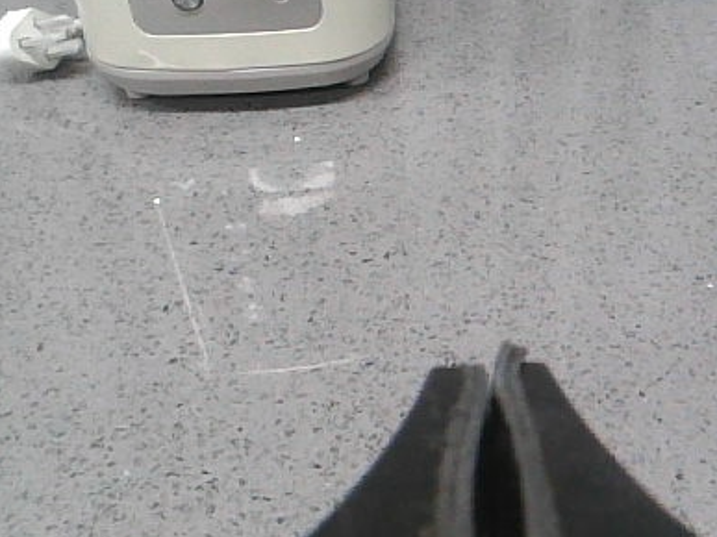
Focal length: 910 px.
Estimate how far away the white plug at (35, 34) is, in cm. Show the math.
True size ≈ 3.3 cm
Edge pixels: (35, 8), (35, 73)
Apparent size = 73 - 8 = 65 px
Distance = focal length · true size / apparent size = 910 · 3.3 / 65 = 46.2 cm
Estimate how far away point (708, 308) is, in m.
0.336
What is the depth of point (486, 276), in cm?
35.0
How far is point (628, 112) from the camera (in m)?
0.449
